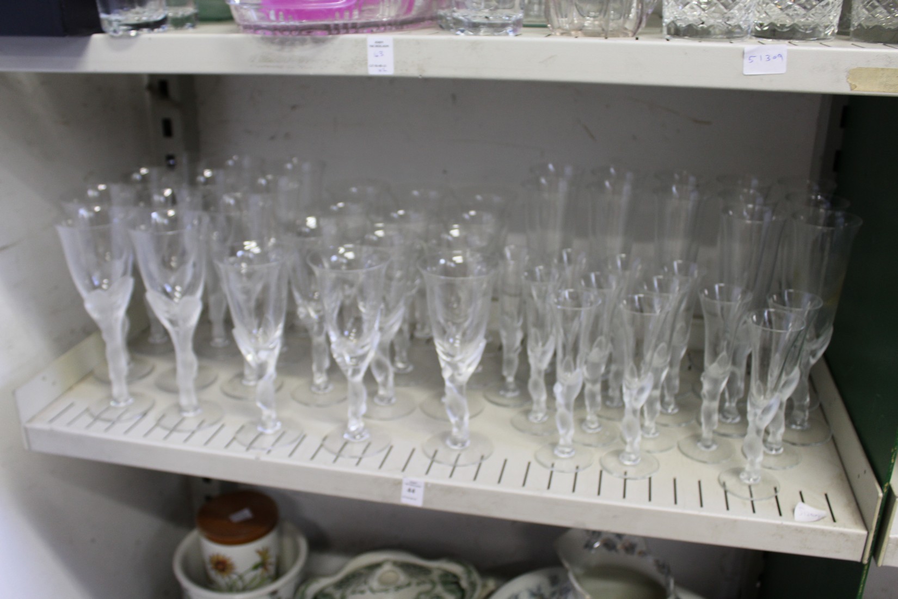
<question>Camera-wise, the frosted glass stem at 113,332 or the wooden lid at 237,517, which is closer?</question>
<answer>The frosted glass stem</answer>
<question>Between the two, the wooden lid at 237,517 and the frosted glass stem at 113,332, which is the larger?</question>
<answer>The frosted glass stem</answer>
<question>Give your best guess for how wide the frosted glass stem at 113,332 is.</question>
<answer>About 0.03 m</answer>
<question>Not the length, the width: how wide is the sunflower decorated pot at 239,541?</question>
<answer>About 0.10 m</answer>
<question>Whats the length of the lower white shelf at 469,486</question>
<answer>About 0.85 m</answer>
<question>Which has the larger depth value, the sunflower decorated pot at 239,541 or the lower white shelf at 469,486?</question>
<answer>The sunflower decorated pot</answer>
